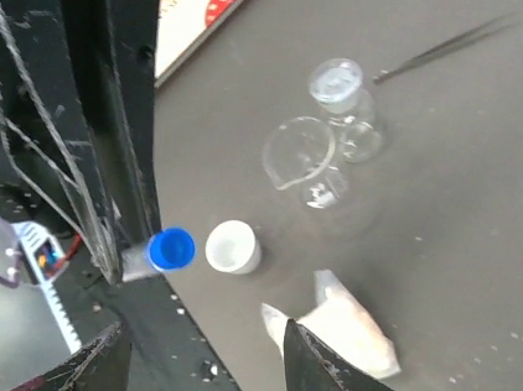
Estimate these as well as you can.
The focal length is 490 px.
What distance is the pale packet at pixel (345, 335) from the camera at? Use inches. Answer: About 14.0 inches.
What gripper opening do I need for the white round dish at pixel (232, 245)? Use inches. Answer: About 1.9 inches.
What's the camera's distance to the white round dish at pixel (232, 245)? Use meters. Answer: About 0.428 meters.
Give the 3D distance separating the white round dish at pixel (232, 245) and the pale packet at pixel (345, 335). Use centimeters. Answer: About 12.9 centimeters.
